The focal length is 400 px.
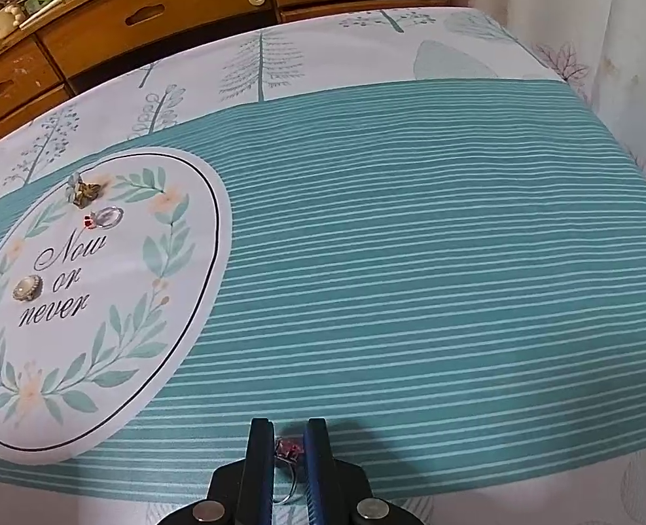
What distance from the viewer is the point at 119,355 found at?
0.157 m

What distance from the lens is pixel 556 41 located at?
412 mm

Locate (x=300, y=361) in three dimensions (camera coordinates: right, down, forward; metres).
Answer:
(-0.008, 0.036, 0.143)

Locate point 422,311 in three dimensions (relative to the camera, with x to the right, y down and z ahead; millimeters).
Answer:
(38, 18, 148)

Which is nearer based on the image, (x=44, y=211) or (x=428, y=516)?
(x=428, y=516)

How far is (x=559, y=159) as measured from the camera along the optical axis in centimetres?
18.9

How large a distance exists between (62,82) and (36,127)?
57.0cm

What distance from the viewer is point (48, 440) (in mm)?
136

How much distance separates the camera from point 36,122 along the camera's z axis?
0.351 metres

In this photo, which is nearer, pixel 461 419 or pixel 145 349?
pixel 461 419

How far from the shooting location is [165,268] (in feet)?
0.593

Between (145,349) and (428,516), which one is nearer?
(428,516)

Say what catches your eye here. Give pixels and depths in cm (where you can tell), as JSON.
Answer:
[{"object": "printed tablecloth", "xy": [398, 252], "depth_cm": 16.5}, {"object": "oval pearl brooch", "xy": [26, 286], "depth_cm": 19.1}, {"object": "red-stoned ring", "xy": [103, 219]}, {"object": "flower-shaped brooch", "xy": [84, 190], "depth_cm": 22.5}]

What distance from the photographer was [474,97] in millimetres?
228

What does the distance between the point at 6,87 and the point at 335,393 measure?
42.20 inches

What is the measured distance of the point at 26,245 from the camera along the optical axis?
0.721ft

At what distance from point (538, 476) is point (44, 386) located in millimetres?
215

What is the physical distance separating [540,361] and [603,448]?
0.042 meters
